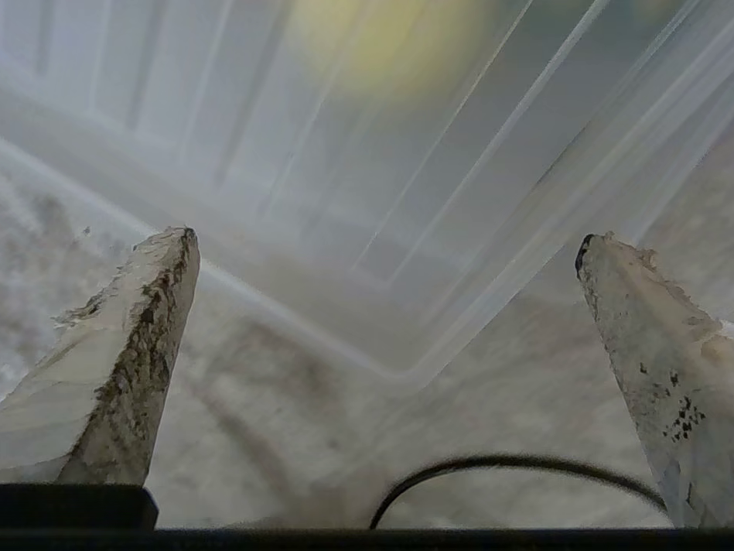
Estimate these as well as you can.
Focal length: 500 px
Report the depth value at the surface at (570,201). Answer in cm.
22.1

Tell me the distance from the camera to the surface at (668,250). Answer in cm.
22.3

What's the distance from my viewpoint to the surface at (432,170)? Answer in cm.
22.7

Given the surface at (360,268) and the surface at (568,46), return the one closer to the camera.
surface at (568,46)

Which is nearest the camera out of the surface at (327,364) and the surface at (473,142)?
surface at (473,142)

